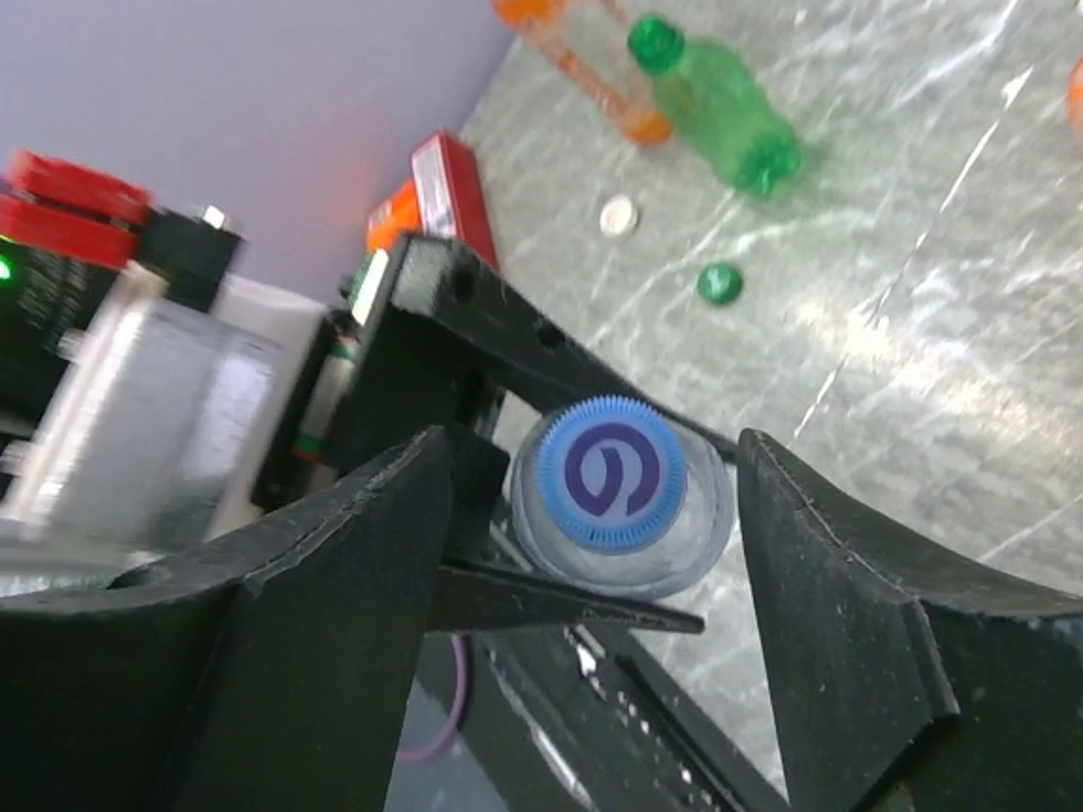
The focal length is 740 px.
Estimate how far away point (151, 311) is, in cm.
11.6
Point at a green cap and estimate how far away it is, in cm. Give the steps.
Pixel: (654, 40)
Opposite edges: (635, 23), (675, 63)
Size in pixels = √((675 - 635)² + (63 - 23)²) = 57 px
True size ≈ 3.1 cm
Distance = focal length · true size / size in pixels = 740 · 3.1 / 57 = 40.2 cm
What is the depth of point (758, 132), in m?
0.466
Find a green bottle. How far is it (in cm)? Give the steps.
Pixel: (712, 100)
Opposite edges: (676, 130), (751, 74)
Size in pixels = √((751 - 676)² + (130 - 74)²) = 94 px
True size ≈ 5.6 cm
Distance = focal length · true size / size in pixels = 740 · 5.6 / 94 = 44.1 cm
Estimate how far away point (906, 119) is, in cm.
47.7
